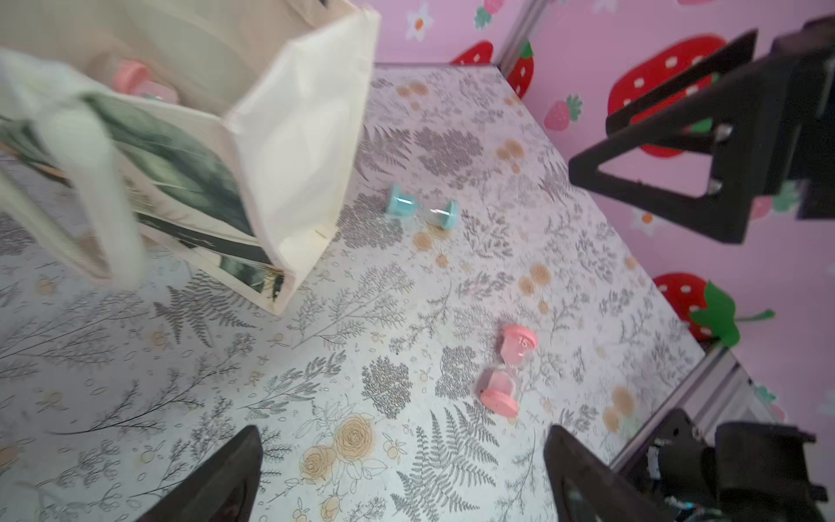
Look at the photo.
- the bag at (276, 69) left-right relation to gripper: left
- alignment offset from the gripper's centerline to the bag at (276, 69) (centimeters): left 5.8; up 10.4
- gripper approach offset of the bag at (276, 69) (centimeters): 9.0
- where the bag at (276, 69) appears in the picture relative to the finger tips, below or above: above
